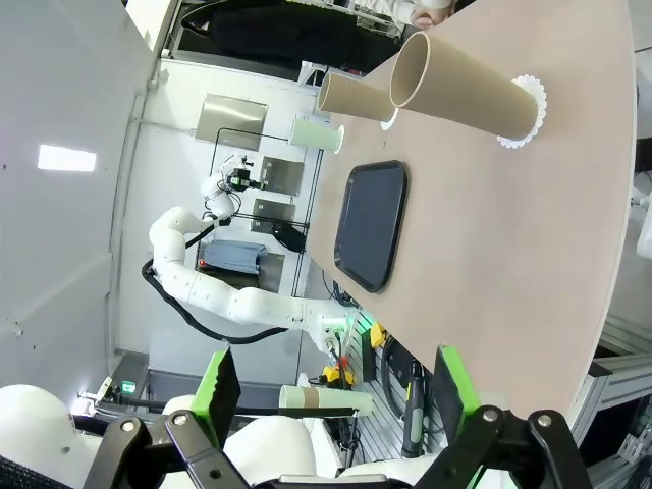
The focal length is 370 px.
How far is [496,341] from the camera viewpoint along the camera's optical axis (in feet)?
1.268

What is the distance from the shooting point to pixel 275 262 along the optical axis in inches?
185.07

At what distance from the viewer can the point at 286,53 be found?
7.682 ft

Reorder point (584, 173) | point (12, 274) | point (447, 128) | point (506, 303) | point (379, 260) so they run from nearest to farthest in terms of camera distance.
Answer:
point (584, 173) < point (506, 303) < point (447, 128) < point (379, 260) < point (12, 274)

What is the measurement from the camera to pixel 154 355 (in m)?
4.406

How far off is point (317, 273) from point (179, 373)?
7.641 feet

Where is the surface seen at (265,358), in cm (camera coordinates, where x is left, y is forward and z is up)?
(83.5, 477.9, -135.7)

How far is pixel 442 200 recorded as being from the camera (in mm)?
538

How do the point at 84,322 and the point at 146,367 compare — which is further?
the point at 146,367

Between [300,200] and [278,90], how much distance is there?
4.741 feet

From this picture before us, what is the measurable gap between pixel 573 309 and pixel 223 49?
2.773 metres

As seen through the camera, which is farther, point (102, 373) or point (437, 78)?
point (102, 373)

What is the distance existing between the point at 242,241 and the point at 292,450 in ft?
13.818

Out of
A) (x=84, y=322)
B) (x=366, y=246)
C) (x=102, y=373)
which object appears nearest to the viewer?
(x=366, y=246)

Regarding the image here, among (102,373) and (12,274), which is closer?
(12,274)

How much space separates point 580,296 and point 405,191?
41.5 cm

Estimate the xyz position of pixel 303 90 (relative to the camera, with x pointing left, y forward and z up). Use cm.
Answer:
(31.4, 437.5, 212.3)

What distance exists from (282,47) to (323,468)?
8.130ft

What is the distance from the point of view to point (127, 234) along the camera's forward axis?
4.166 meters

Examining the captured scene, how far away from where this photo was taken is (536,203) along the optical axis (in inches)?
13.91

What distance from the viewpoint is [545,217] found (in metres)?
0.339

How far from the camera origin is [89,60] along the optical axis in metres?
2.319

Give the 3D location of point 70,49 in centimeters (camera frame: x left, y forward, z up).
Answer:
(194.1, 197.5, 156.8)
